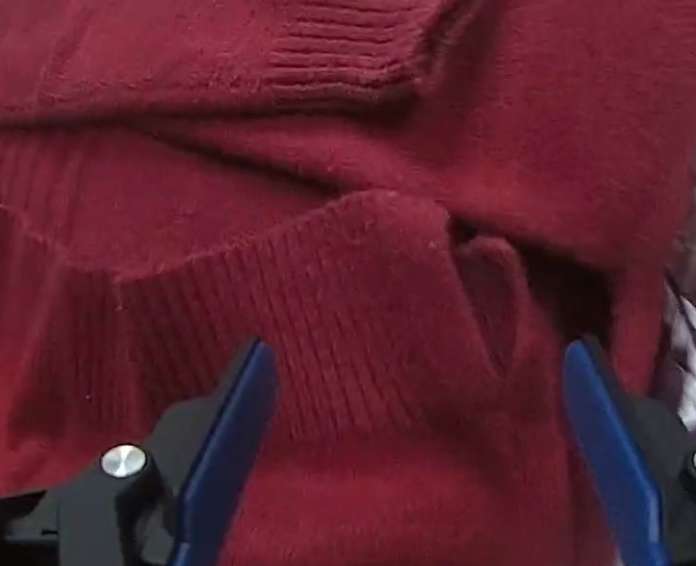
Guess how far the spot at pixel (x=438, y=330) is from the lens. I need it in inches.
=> 5.9in.
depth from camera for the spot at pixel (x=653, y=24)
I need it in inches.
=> 5.0in.
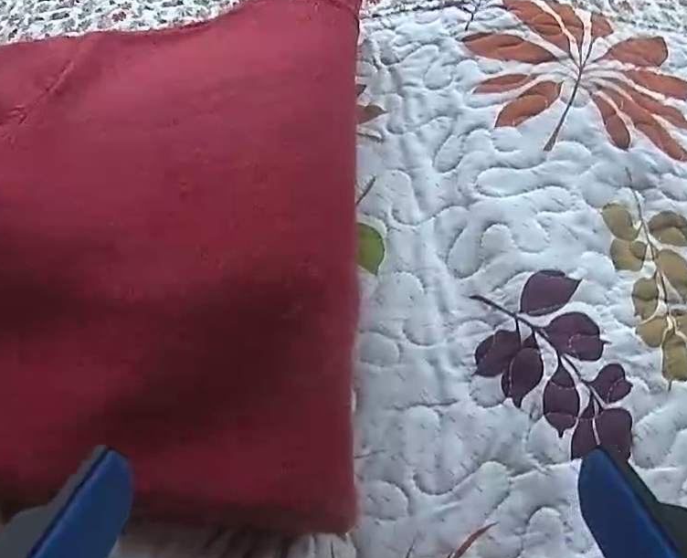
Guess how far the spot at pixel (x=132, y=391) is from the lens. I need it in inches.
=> 7.3in.
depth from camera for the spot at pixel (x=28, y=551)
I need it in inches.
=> 2.9in.
